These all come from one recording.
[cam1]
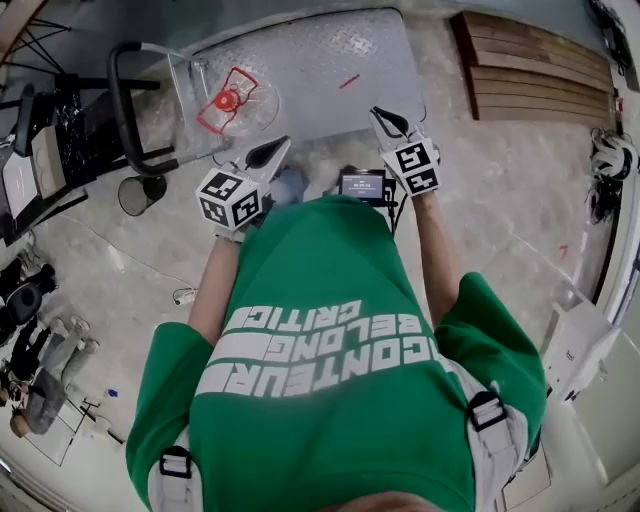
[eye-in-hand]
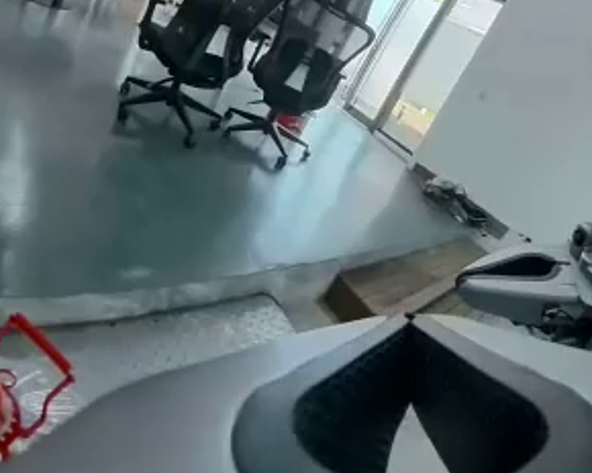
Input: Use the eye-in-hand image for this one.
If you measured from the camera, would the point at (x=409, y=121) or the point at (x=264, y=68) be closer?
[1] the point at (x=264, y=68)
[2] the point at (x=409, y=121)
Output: 1
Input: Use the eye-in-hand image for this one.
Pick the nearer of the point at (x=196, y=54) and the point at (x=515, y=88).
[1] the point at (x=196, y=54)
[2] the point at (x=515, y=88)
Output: 1
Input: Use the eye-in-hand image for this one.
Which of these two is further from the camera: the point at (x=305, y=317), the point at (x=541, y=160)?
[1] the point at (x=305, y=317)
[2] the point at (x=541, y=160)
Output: 2
